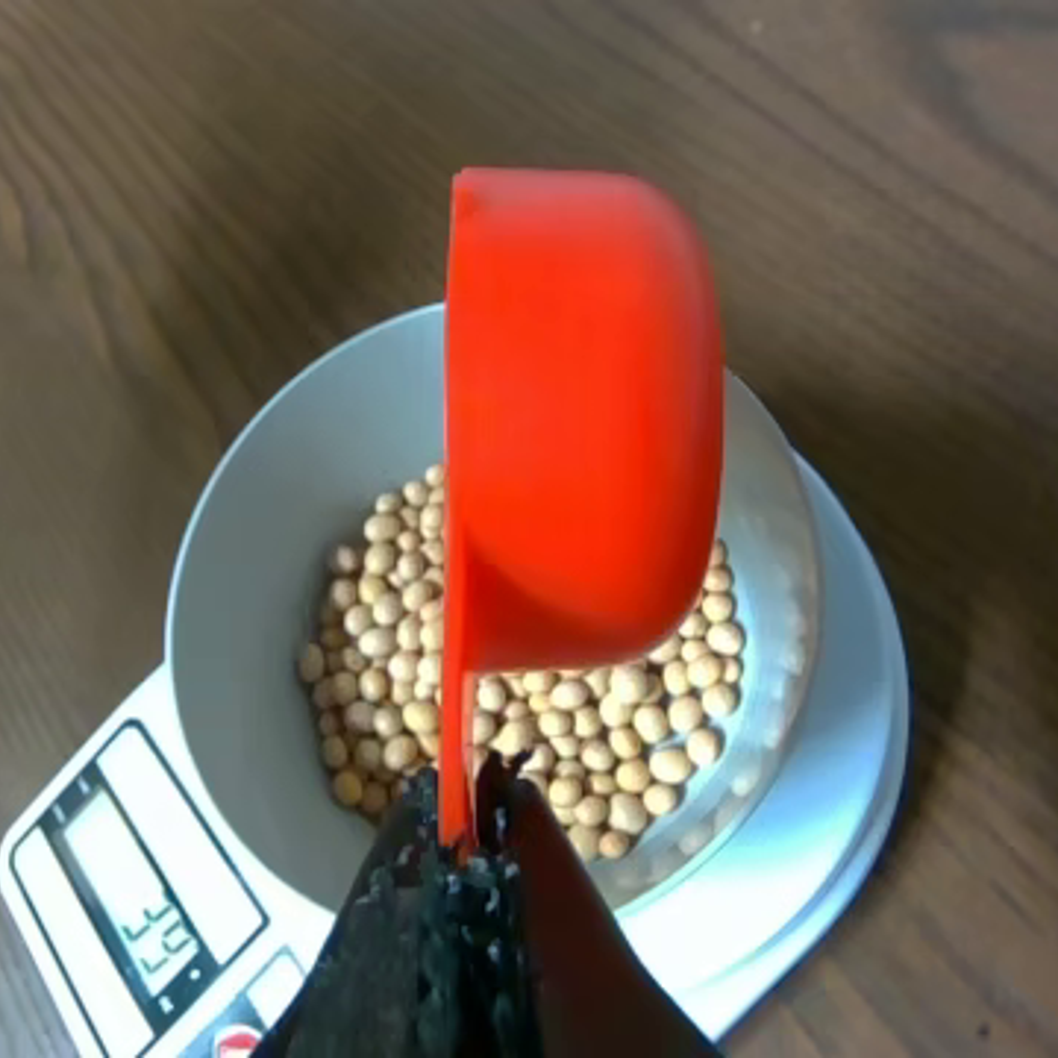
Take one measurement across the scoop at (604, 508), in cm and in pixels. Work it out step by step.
Real span ≈ 2.8 cm
Endpoints: (448, 506), (716, 510)
Span in the image = √((716 − 448)² + (510 − 506)²) = 268 px
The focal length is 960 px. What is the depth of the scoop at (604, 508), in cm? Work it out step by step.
Depth = focal length × real span / span in the image = 960 × 2.8 / 268 = 10.0 cm
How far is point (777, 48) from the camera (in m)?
0.298
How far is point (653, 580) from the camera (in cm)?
9.7
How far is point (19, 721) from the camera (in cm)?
29.3
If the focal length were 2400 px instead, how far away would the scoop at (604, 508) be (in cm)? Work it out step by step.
Depth = focal length × real span / span in the image = 2400 × 2.8 / 268 = 25.1 cm
